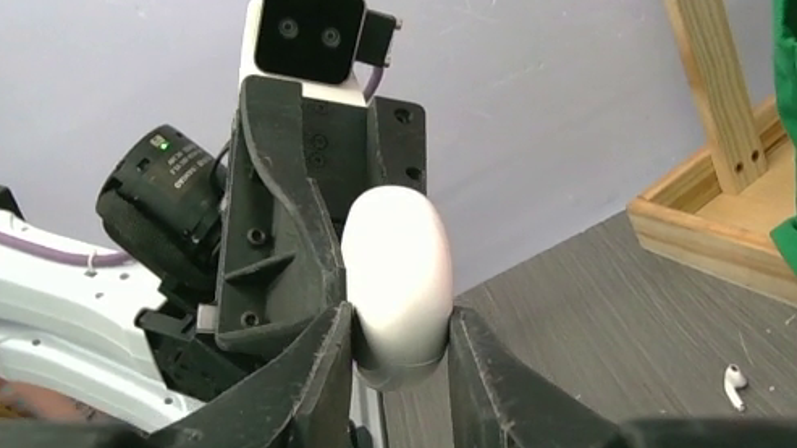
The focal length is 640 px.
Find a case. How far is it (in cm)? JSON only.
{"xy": [395, 274], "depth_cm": 13.5}
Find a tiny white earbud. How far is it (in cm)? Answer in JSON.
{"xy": [733, 385], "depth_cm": 44.1}
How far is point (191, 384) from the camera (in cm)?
36.4
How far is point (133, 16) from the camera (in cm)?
60.6
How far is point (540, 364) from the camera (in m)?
0.556
